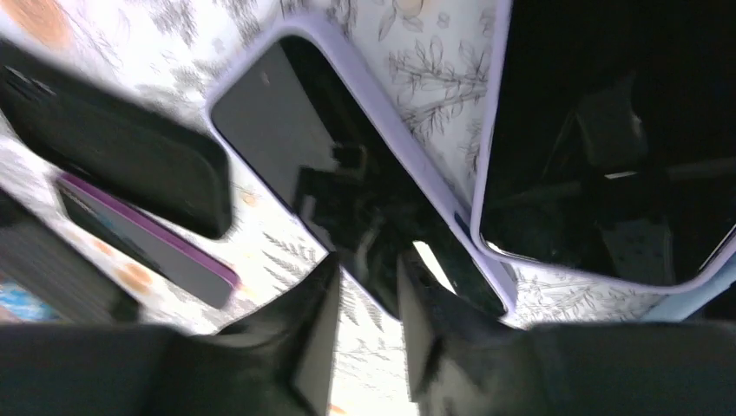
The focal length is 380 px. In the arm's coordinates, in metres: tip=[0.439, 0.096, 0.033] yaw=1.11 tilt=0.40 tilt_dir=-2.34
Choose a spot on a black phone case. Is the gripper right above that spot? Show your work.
Black phone case: at (42, 263)
Going straight down, the gripper lands at: (383, 231)
Offset right in the image ≈ -0.336 m
Offset up in the image ≈ -0.158 m
Image right, in the arm's axes = (cos(yaw), sin(yaw)) = (cos(1.11), sin(1.11)) = (0.445, 0.896)
Image up, in the arm's axes = (-sin(yaw), cos(yaw)) = (-0.896, 0.445)
Move = offset right × image right + offset up × image up = -0.336 × (0.445, 0.896) + (-0.158) × (-0.896, 0.445) = (-0.008, -0.371) m
New position = tip + move = (0.439, 0.096) + (-0.008, -0.371) = (0.431, -0.275) m
Distance to move = √((-0.008)² + (-0.371)²) = 0.371 m
Lined up (within 0.02 m)? 0.371 ≥ 0.02, so no
